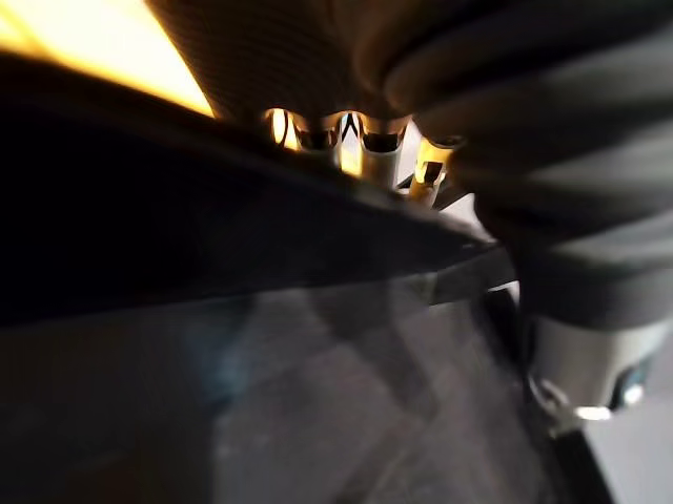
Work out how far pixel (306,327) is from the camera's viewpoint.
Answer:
about 7.9 centimetres
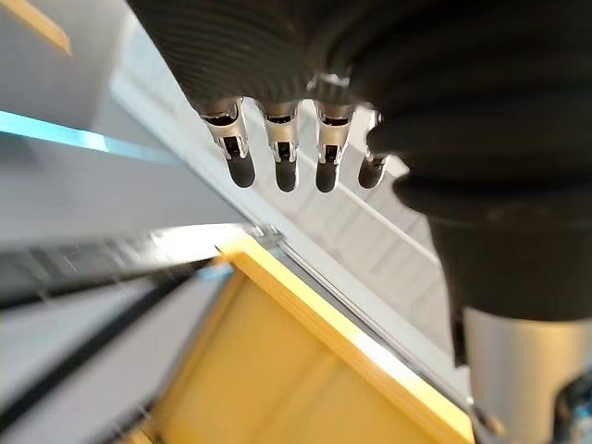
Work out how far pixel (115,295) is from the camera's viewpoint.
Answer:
about 18.7 centimetres
